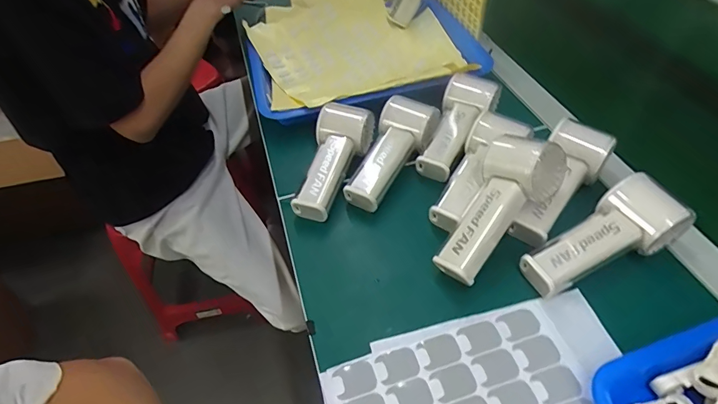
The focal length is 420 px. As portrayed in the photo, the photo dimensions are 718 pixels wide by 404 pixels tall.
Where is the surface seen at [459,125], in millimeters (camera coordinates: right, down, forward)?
(115, -88, 479)

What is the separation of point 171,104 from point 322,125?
0.306 metres

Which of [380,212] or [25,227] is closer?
[380,212]

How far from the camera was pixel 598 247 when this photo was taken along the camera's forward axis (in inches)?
14.60

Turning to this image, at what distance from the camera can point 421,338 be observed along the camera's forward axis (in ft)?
1.182

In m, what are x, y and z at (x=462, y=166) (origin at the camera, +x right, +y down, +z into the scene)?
(0.113, -0.038, 0.453)

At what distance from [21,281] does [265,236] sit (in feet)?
3.573

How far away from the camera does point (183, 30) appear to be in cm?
62.8

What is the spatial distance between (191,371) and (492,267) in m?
1.060

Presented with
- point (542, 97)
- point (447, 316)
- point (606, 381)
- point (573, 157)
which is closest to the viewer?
point (606, 381)

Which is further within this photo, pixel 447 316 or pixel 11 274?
pixel 11 274

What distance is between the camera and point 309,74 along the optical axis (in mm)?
622

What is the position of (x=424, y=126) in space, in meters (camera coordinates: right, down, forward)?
(0.074, -0.086, 0.473)

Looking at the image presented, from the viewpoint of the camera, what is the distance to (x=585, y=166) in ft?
1.398

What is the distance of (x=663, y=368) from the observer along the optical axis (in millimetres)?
314

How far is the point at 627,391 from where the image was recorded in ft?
1.012

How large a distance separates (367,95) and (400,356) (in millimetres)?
331

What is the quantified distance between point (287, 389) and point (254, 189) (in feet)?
2.284

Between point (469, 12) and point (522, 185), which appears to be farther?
point (469, 12)

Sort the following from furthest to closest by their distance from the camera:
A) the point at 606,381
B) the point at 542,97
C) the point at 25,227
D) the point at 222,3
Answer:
1. the point at 25,227
2. the point at 222,3
3. the point at 542,97
4. the point at 606,381

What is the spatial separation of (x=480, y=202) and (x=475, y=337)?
12.2cm

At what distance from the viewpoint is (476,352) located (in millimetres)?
346

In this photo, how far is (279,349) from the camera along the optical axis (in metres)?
1.150
